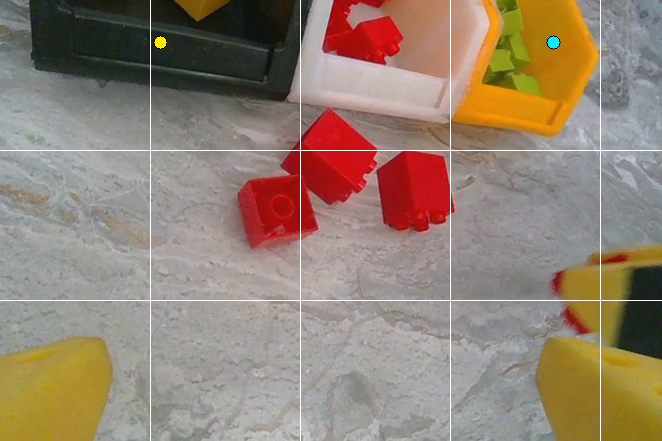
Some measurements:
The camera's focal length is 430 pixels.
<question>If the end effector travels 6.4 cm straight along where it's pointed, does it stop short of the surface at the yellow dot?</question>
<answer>yes</answer>
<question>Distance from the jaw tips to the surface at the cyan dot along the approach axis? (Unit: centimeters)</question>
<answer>30.2 cm</answer>
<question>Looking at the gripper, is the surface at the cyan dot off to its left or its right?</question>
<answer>right</answer>
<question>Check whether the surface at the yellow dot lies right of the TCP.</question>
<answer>no</answer>
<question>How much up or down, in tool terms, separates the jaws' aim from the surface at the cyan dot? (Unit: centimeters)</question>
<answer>up 3.9 cm</answer>
